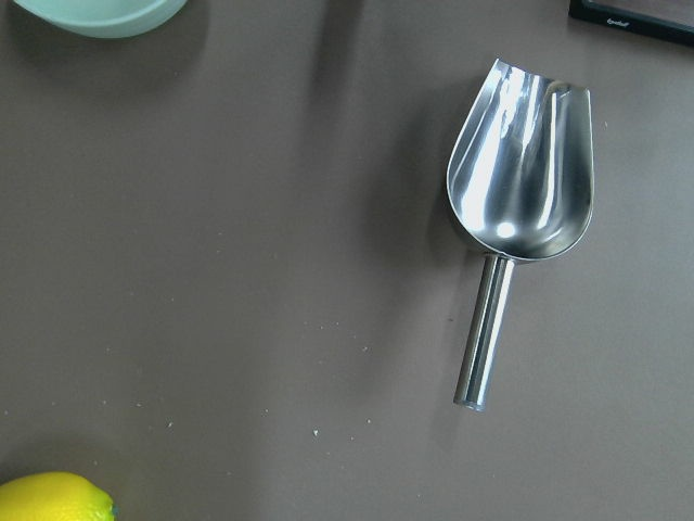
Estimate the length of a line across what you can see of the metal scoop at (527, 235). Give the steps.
True span: about 7.8 cm
Edge pixels: (461, 235), (583, 235)
Span in pixels = 583 - 461 = 122 px
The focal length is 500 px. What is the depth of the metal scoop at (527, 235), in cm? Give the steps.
Depth = focal length * true span / span in pixels = 500 * 7.8 / 122 = 32.0 cm
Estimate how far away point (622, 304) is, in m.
0.36
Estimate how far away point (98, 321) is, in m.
0.33
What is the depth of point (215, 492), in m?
0.34
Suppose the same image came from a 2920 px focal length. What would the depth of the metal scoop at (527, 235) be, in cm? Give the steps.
Depth = focal length * true span / span in pixels = 2920 * 7.8 / 122 = 186.7 cm
